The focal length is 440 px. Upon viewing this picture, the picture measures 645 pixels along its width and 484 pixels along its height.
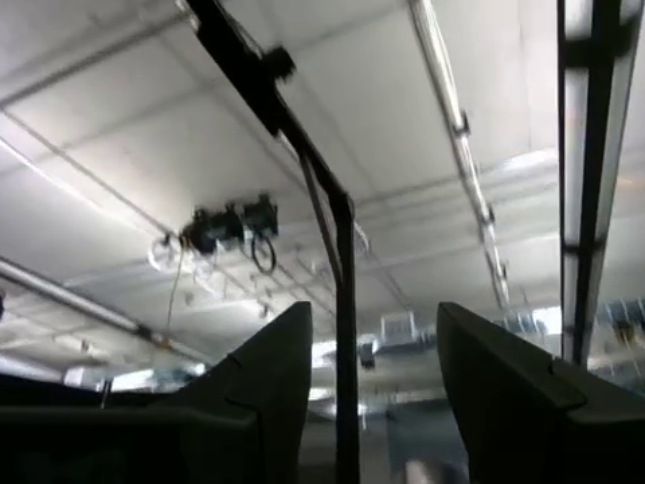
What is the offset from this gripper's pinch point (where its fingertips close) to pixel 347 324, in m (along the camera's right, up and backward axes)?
(0.043, -0.166, -0.865)

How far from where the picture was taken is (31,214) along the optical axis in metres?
3.16

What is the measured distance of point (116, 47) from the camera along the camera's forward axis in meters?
2.06

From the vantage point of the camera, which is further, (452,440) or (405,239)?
(452,440)

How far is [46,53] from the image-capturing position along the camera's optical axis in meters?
2.08

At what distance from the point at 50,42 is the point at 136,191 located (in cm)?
109.2

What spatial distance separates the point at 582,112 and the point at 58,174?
114.48 inches

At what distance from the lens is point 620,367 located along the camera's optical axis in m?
4.27

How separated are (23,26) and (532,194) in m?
2.93

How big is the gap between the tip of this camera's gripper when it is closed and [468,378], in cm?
3.0

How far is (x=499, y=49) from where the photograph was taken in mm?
1969

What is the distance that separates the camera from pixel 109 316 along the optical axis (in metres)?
3.20

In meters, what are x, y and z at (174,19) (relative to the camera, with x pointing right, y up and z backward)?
(-0.663, 0.994, -1.947)

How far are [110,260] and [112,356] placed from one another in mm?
2118

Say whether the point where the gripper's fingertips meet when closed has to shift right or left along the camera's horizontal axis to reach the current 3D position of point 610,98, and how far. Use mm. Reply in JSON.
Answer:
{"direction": "right", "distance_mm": 904}

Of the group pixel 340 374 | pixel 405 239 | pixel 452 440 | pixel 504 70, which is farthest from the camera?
pixel 452 440

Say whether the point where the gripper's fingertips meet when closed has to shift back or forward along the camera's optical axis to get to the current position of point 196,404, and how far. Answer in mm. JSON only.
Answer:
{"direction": "back", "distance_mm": 50}

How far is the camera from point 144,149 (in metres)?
2.64

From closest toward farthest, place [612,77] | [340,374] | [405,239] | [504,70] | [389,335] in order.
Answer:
1. [340,374]
2. [612,77]
3. [504,70]
4. [405,239]
5. [389,335]

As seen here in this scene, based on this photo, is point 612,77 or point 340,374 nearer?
point 340,374

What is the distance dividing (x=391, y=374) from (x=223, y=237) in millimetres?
2984

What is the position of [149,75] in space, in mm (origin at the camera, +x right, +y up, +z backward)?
(-871, 837, -2202)

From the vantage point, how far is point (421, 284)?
3.74 metres

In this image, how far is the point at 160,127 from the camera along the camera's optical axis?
8.156ft

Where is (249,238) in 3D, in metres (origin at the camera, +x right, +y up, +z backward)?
(-0.526, 0.023, -3.146)

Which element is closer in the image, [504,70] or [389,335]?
[504,70]

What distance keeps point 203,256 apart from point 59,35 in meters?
1.67
